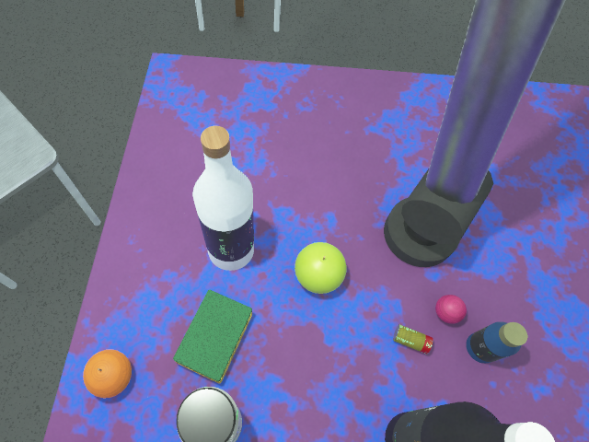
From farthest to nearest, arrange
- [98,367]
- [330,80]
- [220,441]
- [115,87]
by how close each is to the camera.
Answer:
1. [115,87]
2. [330,80]
3. [98,367]
4. [220,441]

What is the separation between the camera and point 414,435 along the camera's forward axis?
508mm

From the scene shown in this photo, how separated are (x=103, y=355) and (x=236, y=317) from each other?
0.19 m

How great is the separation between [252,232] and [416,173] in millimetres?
340

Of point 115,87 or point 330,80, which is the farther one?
point 115,87

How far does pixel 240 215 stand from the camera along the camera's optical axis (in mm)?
556

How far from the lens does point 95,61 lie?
6.928 ft

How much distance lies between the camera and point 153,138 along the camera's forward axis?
0.81 m

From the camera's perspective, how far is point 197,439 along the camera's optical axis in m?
0.47

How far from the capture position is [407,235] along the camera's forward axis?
724 mm

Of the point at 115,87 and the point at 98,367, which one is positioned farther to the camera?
the point at 115,87

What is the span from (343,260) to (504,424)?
322mm

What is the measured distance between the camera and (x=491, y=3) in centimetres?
38.3

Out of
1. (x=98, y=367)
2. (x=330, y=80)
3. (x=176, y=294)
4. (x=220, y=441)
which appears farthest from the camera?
(x=330, y=80)

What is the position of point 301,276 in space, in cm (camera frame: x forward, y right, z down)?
(66.4, 0.9, 8.2)

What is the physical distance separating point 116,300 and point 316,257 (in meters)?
0.32

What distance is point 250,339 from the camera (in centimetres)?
66.7

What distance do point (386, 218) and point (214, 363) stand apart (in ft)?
1.18

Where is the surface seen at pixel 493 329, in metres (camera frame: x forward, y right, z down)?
(0.625, 0.266, 0.146)

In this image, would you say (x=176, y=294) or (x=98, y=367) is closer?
(x=98, y=367)

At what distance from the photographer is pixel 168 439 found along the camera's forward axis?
59.9 centimetres

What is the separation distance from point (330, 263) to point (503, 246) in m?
0.31

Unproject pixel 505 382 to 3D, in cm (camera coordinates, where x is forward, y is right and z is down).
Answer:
(67.0, 30.2, 23.2)
